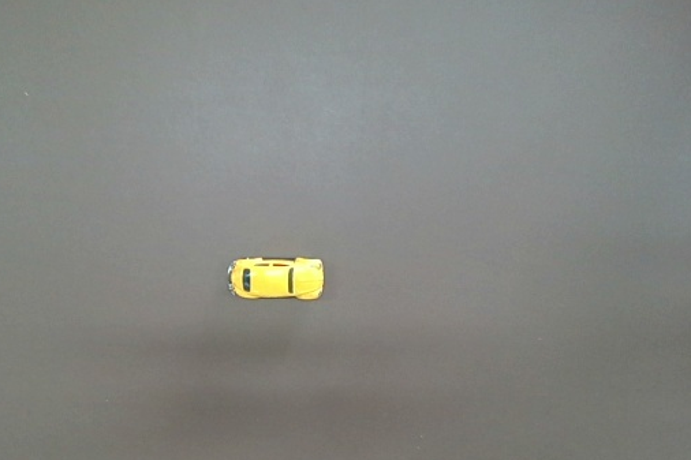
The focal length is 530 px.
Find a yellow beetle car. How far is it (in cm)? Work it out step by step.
Position in the image: (256, 277)
Edges: (228, 278), (322, 278)
Apparent span = 322 - 228 = 94 px
True span ≈ 10.8 cm
Distance from the camera = focal length * true span / apparent span = 530 * 10.8 / 94 = 60.9 cm
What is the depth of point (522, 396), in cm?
64.6
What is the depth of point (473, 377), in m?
0.644
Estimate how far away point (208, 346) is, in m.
0.646
